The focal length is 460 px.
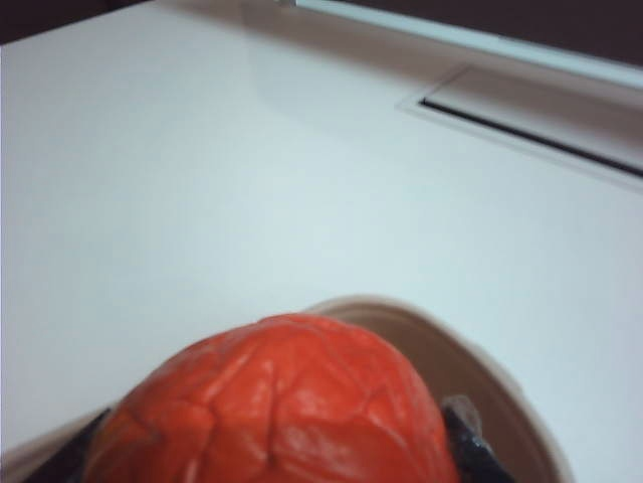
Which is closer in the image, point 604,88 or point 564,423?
point 564,423

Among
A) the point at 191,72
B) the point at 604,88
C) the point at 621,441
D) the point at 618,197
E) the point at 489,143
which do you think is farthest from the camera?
the point at 191,72

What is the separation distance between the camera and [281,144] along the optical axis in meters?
0.38

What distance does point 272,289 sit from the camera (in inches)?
10.19

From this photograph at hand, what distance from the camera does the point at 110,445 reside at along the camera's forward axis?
78 mm

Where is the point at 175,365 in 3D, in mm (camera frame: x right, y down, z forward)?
(-30, 24, 89)

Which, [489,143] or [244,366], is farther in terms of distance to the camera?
[489,143]

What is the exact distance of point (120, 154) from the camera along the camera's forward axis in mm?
378

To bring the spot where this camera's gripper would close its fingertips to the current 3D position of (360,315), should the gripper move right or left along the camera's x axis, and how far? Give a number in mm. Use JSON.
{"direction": "right", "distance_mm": 22}

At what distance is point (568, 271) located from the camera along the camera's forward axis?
256 mm

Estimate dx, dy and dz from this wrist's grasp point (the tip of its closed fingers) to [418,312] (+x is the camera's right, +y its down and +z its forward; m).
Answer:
(0.045, -0.009, 0.083)

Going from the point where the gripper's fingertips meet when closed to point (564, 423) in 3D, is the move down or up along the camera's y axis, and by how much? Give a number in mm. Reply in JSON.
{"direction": "down", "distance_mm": 40}

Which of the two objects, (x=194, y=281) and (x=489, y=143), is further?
(x=489, y=143)

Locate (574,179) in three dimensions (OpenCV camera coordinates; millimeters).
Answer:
(171, -42, 318)

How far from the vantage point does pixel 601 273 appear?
254 millimetres

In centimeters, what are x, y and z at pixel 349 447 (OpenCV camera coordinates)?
(0.3, 3.3, 7.3)

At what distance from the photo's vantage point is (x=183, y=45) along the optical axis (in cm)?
55.4

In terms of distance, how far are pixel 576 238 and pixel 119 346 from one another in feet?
0.87

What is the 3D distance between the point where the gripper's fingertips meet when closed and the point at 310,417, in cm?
2.4

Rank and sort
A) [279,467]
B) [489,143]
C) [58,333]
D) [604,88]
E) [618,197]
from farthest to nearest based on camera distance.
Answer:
[604,88], [489,143], [618,197], [58,333], [279,467]

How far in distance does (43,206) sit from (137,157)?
0.08m

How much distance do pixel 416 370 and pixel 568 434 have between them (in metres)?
0.07

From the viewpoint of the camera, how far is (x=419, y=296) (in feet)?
0.82

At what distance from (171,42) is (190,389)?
580 millimetres

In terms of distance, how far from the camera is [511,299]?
0.24m

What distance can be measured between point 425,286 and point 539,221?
0.09 meters

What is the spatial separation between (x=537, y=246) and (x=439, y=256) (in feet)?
0.19
